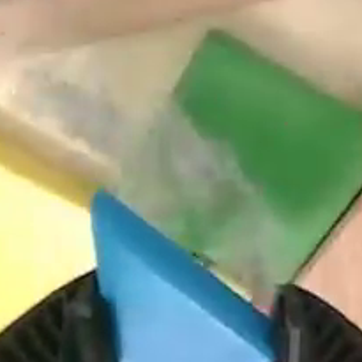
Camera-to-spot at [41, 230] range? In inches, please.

5.8 in.

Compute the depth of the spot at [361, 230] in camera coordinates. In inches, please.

5.5 in.

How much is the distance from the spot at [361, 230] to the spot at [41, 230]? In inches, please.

2.2 in.

